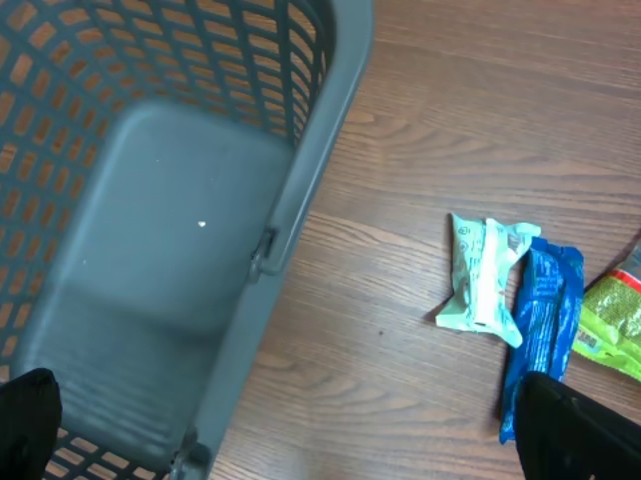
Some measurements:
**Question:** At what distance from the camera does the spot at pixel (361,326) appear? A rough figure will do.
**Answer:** Roughly 18 in

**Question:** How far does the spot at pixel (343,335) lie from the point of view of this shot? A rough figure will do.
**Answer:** Roughly 18 in

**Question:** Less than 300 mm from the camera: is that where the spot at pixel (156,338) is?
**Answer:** Nope

